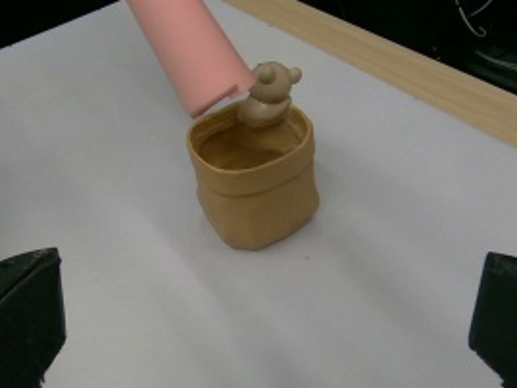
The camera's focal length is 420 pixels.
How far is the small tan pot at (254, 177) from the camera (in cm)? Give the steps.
Physical size ≈ 7.3 cm
Opposite edges: (194, 169), (314, 145)
Apparent size = √((314 − 194)² + (169 − 145)²) = 122 px
Distance = focal length × physical size ÷ apparent size = 420 × 7.3 ÷ 122 = 25.1 cm
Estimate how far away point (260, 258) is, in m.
0.29
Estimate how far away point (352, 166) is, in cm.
33.1
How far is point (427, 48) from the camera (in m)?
1.42
